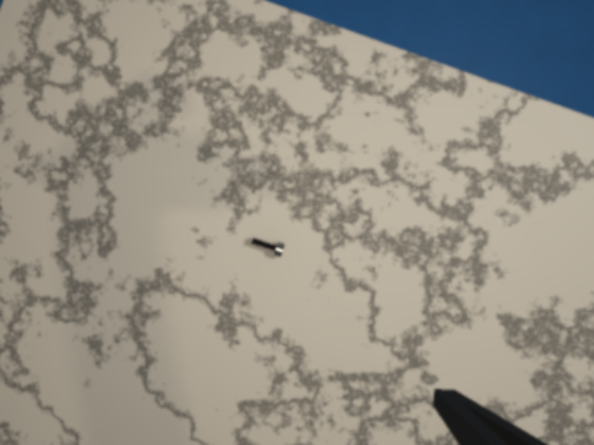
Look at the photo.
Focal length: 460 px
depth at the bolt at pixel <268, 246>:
367 millimeters.
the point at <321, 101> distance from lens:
369 millimeters.
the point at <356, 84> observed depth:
368 millimeters.
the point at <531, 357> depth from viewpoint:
378 millimeters.
